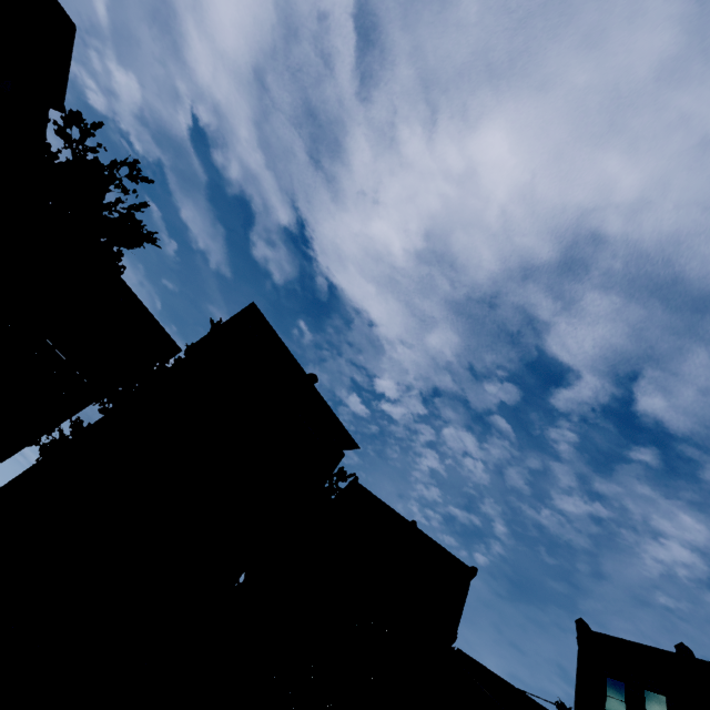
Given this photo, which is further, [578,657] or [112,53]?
[112,53]

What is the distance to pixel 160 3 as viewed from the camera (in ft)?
247

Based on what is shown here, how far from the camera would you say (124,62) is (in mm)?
75438

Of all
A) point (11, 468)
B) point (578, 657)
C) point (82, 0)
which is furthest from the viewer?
point (82, 0)

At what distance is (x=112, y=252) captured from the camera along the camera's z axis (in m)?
11.9

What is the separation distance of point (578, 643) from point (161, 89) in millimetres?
112268

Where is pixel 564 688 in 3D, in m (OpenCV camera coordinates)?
(46.09, 73.48, 78.25)

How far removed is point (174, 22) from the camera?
254ft

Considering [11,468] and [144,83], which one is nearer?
[11,468]

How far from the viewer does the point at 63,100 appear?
19.3 m

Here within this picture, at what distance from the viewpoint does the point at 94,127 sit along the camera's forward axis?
10.6m

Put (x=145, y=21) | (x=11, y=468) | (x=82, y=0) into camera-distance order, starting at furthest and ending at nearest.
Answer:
(x=145, y=21) → (x=82, y=0) → (x=11, y=468)

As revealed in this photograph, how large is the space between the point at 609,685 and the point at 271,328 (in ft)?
94.6

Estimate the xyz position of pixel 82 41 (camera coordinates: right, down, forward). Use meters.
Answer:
(-54.47, -62.68, 71.00)

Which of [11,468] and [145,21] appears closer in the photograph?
[11,468]

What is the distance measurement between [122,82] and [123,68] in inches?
112

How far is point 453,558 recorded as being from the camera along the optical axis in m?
24.2

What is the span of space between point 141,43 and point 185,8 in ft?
41.9

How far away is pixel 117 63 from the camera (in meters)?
74.9

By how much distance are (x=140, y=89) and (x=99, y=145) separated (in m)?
93.0

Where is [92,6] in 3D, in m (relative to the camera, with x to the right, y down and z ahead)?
(-52.01, -69.17, 70.38)

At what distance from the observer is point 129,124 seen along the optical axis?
3059 inches

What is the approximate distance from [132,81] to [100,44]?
720 centimetres
